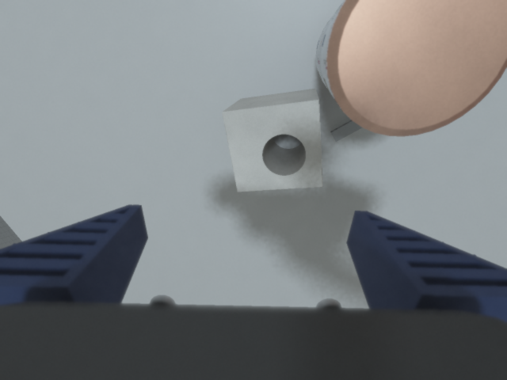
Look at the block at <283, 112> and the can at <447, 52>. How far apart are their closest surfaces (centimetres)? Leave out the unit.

0.7

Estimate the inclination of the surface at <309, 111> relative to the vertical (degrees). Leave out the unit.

90

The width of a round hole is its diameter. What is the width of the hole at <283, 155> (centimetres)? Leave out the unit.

3.0

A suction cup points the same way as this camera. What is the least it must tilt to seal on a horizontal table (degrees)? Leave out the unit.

28

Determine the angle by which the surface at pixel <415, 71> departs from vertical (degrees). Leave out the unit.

90

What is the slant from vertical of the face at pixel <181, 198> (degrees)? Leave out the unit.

90

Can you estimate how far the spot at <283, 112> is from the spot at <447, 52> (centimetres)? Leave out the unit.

9.2

